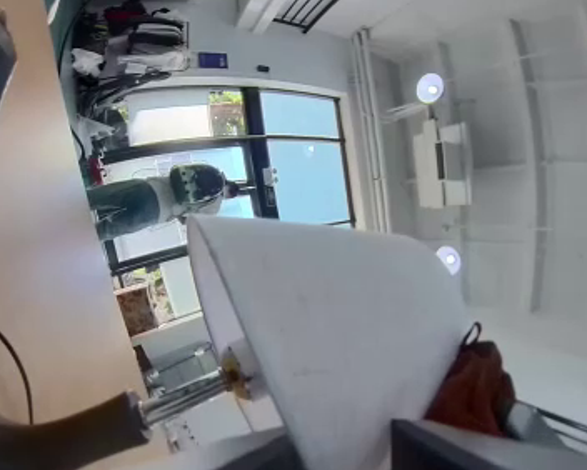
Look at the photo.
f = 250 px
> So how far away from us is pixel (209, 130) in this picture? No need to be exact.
That's 143 in.
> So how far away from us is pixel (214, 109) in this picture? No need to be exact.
That's 144 in.
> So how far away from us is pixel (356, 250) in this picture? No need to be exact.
That's 5 in.
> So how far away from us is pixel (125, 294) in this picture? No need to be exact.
That's 110 in.
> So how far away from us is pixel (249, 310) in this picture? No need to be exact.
That's 3 in.
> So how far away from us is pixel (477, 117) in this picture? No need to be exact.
That's 127 in.
